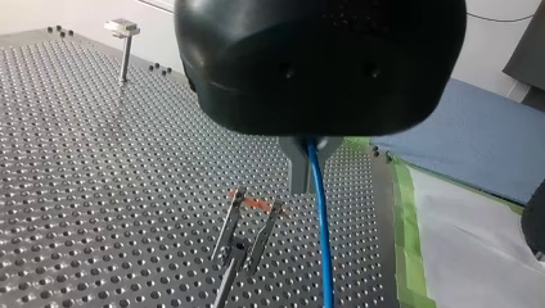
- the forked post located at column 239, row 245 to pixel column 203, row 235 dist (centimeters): 19.0
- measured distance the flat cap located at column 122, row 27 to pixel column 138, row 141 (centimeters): 22.7
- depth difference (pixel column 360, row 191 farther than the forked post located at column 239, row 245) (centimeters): 40.1
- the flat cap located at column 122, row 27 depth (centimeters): 67.2
